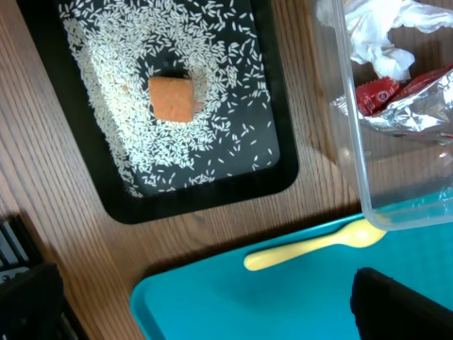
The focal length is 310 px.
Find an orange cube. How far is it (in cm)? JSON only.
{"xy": [172, 90], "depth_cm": 26.4}
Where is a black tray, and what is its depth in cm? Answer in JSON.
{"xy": [129, 209], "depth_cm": 31.6}
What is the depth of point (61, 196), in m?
0.34
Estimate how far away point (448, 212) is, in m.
0.23
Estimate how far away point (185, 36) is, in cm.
27.0
